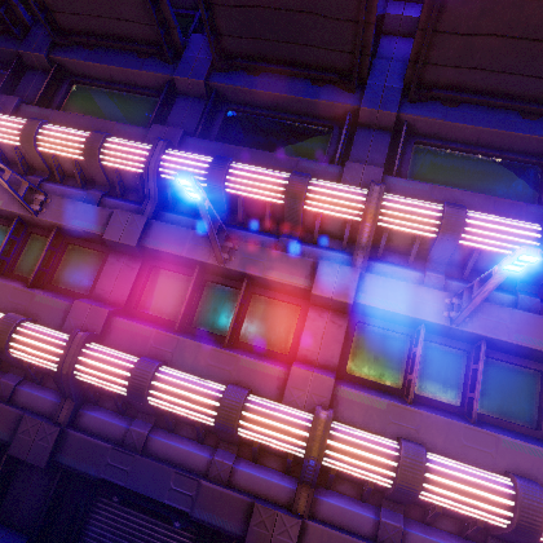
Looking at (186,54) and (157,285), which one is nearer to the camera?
(157,285)

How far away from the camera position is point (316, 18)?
8694mm

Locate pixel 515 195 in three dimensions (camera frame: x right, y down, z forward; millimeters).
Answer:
(5689, -1800, 9531)

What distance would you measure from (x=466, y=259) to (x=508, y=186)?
2433 mm

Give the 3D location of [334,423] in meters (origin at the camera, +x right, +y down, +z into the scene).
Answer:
(1.14, 2.72, 7.81)

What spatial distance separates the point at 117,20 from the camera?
1044cm

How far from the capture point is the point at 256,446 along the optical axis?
794 centimetres

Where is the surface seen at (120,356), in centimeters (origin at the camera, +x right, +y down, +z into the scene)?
(-302, 165, 848)

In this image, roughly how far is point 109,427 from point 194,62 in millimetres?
9058

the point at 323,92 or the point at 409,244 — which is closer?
the point at 409,244

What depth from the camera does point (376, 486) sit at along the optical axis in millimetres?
7881

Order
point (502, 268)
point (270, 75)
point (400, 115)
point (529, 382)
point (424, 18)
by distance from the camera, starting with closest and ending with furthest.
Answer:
1. point (502, 268)
2. point (424, 18)
3. point (529, 382)
4. point (400, 115)
5. point (270, 75)

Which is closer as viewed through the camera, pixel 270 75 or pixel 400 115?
pixel 400 115

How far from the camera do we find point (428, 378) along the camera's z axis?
8.80m

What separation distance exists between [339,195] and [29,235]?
26.5 ft

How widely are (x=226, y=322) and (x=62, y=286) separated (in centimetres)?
430

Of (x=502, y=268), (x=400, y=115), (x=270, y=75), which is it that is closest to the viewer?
(x=502, y=268)

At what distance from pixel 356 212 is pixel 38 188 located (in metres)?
7.58

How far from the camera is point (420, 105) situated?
9.64 m

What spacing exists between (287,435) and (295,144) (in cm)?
689

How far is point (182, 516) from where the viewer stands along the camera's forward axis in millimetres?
8414

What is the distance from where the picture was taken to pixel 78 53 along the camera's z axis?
1137cm

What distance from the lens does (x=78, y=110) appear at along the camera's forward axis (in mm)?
11717
